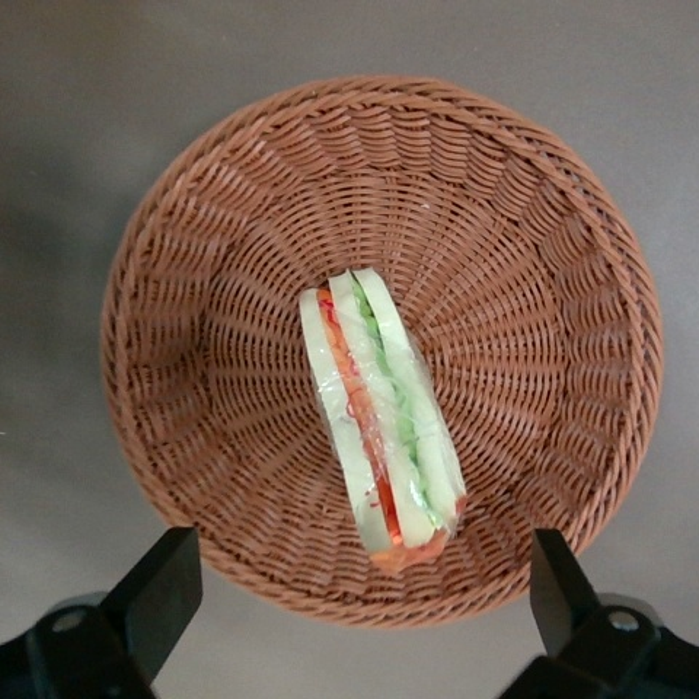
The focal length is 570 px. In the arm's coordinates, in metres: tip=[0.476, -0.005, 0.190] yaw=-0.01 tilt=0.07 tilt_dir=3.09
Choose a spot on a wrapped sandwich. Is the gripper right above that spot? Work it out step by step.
Wrapped sandwich: pixel (379, 415)
Spot straight below the gripper: (397, 444)
Offset right in the picture ≈ -0.009 m
Offset up in the picture ≈ 0.010 m
Picture right, in the arm's axes = (cos(yaw), sin(yaw)) = (cos(-0.01), sin(-0.01)) = (1.000, -0.010)
Picture up, in the arm's axes = (-sin(yaw), cos(yaw)) = (0.010, 1.000)
Move = offset right × picture right + offset up × picture up = -0.009 × (1.000, -0.010) + 0.010 × (0.010, 1.000) = (-0.009, 0.010) m
New position = tip + move = (0.476, -0.005) + (-0.009, 0.010) = (0.467, 0.005) m
Length of the move = √((-0.009)² + 0.010²) = 0.013 m
Lined up (within 0.02 m)? 0.013 < 0.02, so yes
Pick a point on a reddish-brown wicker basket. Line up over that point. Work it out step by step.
Reddish-brown wicker basket: pixel (524, 219)
Spot straight below the gripper: (397, 444)
Offset right in the picture ≈ 0.064 m
Offset up in the picture ≈ 0.102 m
Picture right, in the arm's axes = (cos(yaw), sin(yaw)) = (cos(-0.01), sin(-0.01)) = (1.000, -0.010)
Picture up, in the arm's axes = (-sin(yaw), cos(yaw)) = (0.010, 1.000)
Move = offset right × picture right + offset up × picture up = 0.064 × (1.000, -0.010) + 0.102 × (0.010, 1.000) = (0.065, 0.101) m
New position = tip + move = (0.476, -0.005) + (0.065, 0.101) = (0.541, 0.096) m
Length of the move = √(0.065² + 0.101²) = 0.120 m
Already lined up (within 0.02 m)? 0.120 ≥ 0.02, so no
